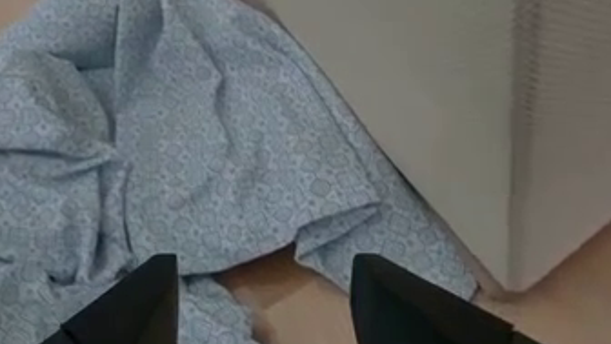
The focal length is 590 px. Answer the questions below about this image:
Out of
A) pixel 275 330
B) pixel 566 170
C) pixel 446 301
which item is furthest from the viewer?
pixel 275 330

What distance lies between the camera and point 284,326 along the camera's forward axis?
0.749 feet

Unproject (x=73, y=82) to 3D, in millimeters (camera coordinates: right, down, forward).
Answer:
(-110, -42, 268)

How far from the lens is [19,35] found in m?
0.278

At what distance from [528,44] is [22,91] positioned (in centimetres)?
19.0

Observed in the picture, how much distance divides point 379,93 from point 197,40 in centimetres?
11.6

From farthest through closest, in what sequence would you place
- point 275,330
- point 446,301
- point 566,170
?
1. point 275,330
2. point 566,170
3. point 446,301

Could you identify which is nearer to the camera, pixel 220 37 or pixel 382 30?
pixel 382 30

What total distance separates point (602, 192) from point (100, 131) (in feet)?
0.652

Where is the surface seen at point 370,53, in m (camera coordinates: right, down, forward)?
(0.020, -0.039, 0.201)

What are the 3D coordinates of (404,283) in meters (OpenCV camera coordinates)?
(0.015, 0.017, 0.095)

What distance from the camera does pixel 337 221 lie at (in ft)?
0.761

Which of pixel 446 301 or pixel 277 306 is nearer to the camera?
pixel 446 301

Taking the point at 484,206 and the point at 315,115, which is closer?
the point at 484,206

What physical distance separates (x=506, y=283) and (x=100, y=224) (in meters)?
0.145

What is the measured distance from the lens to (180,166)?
9.79 inches

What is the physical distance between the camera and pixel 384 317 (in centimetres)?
9.2

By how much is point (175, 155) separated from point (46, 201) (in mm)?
60

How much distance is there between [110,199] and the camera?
22.5 cm

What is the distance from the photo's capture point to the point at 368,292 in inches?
3.88

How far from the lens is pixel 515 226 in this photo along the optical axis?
0.181 m

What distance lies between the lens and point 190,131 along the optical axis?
26.3 centimetres

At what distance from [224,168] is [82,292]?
0.078 m
